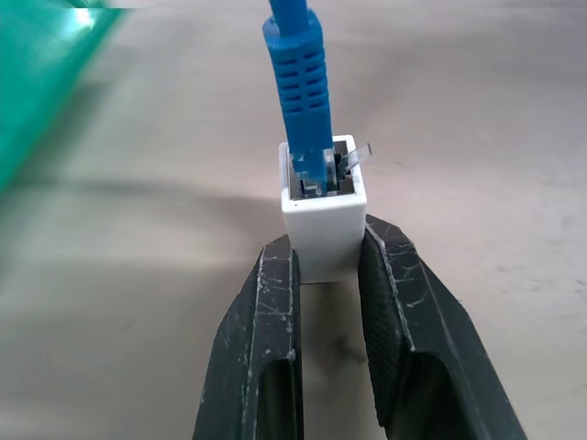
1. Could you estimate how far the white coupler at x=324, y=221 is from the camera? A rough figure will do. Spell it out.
Eight centimetres.
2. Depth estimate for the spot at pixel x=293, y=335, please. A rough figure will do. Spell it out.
Six centimetres.
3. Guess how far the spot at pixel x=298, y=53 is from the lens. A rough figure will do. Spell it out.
Six centimetres.
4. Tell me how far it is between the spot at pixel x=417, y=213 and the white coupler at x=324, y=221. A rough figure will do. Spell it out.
Five centimetres.
